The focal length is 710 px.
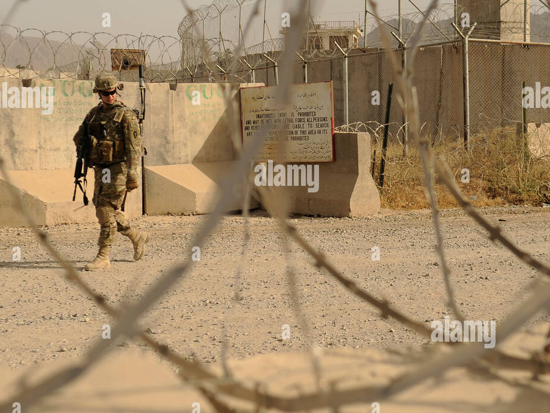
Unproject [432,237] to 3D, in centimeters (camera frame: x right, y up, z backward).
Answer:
(171, -34, -769)

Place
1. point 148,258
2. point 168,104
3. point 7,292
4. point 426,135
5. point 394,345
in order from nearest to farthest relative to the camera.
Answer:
point 394,345 → point 7,292 → point 148,258 → point 168,104 → point 426,135

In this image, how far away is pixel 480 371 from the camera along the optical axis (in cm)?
147

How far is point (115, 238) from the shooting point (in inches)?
327

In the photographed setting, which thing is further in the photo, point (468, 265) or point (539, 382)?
point (468, 265)

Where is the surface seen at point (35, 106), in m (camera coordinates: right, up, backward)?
(-2.97, 1.23, -8.86)

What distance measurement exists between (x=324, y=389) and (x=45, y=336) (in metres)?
3.26

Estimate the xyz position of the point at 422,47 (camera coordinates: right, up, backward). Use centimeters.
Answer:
(280, 302, -1342)

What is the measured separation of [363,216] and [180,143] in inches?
112

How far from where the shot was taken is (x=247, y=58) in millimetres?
17940

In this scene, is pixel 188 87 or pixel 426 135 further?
pixel 426 135

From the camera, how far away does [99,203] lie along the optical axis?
668cm

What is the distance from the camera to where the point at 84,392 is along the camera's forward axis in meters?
1.32

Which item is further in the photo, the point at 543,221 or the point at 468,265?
the point at 543,221

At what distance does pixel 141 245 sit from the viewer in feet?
22.3

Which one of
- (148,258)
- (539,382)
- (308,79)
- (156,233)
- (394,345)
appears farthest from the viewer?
(308,79)

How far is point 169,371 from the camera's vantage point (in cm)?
144

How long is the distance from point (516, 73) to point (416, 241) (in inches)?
372

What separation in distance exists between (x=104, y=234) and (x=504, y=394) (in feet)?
18.2

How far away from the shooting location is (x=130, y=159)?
673 cm

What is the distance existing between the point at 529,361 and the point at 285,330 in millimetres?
2841

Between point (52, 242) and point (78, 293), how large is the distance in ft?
8.07

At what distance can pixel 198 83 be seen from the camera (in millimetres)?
10139
